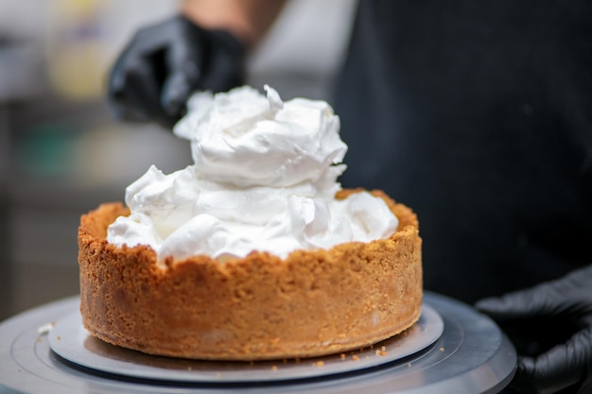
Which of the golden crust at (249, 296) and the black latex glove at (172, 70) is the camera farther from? black latex glove
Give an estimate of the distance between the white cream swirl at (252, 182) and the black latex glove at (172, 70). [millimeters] 256
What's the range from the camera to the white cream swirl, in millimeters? 625
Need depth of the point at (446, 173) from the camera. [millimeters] 879
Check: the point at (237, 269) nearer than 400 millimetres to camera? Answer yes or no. No
